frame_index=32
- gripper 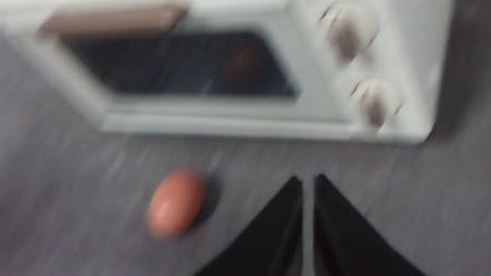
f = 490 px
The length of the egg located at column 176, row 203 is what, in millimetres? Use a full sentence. Measured end to end, the egg located at column 176, row 203 is approximately 64 mm.
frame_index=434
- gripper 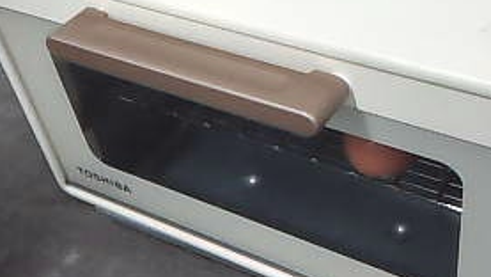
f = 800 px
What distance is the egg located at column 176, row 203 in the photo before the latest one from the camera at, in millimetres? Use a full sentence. From the lens, the egg located at column 176, row 203 in the photo before the latest one is about 418 mm away.
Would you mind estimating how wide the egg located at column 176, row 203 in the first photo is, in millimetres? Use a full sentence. The real-world width of the egg located at column 176, row 203 in the first photo is close to 44 mm.
